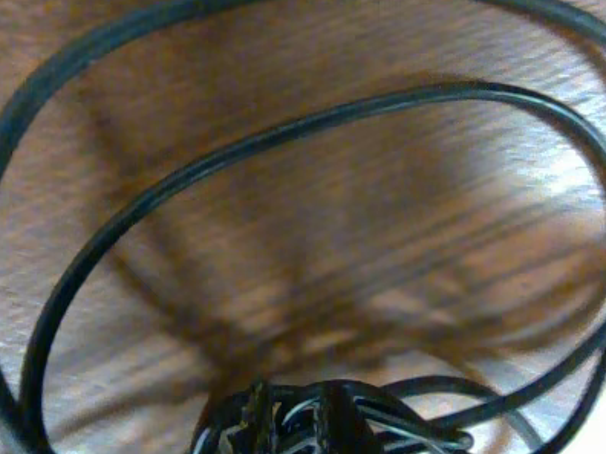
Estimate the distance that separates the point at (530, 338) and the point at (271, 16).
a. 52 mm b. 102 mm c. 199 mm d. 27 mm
b. 102 mm
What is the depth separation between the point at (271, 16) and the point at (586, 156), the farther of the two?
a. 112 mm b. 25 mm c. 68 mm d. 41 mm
b. 25 mm
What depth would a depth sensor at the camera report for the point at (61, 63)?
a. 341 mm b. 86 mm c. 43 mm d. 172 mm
b. 86 mm
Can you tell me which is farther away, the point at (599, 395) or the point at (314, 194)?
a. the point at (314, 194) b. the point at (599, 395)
b. the point at (599, 395)
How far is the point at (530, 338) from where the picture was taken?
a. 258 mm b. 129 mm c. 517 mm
b. 129 mm
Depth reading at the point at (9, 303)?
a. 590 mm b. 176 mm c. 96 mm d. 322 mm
c. 96 mm
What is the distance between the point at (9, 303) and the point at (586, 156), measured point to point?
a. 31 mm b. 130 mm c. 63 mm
b. 130 mm
